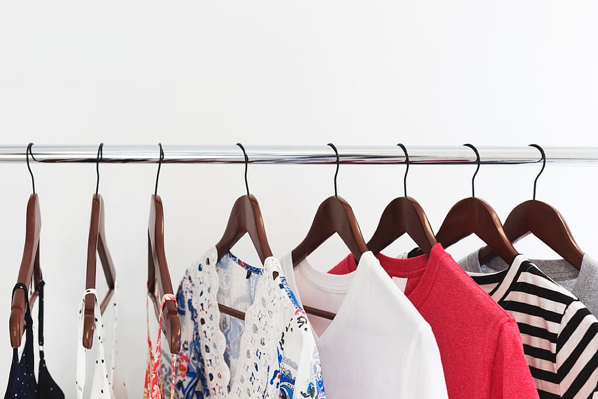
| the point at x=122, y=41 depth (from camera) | 145 cm |
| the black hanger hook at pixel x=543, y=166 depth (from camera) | 117 cm |
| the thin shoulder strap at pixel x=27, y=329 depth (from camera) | 102 cm |
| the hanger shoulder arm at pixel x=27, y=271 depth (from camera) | 99 cm |
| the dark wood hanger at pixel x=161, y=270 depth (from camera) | 103 cm |
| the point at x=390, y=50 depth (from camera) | 155 cm |
